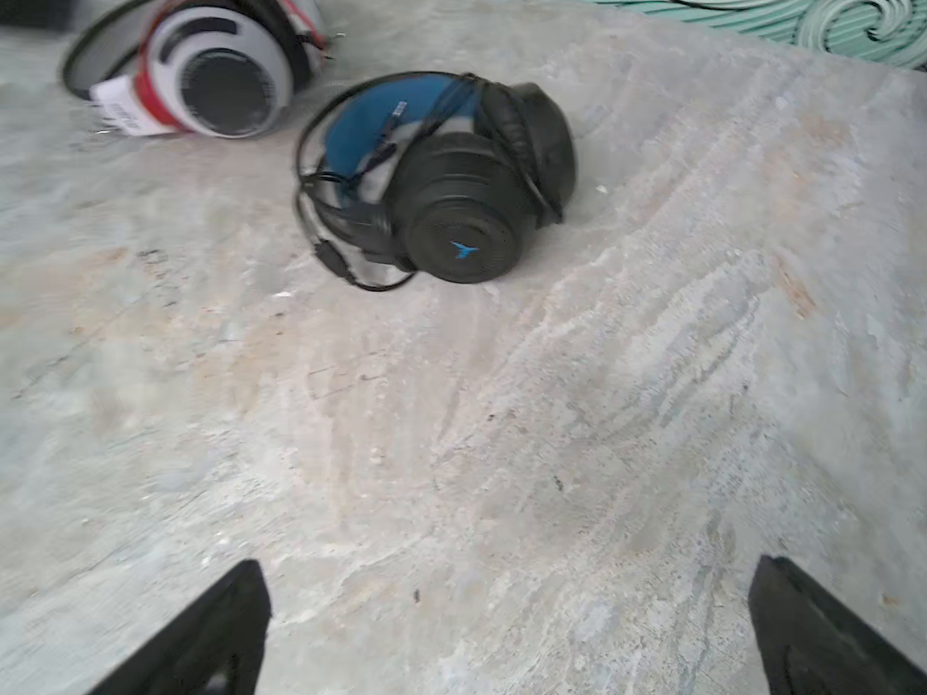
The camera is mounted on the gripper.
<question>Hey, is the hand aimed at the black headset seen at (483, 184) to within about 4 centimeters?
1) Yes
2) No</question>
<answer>1</answer>
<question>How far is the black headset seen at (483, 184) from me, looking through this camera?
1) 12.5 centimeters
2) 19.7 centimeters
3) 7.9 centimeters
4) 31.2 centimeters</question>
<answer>4</answer>
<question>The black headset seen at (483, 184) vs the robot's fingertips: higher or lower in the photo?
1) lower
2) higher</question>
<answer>2</answer>
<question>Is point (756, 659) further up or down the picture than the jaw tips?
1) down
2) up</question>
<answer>1</answer>
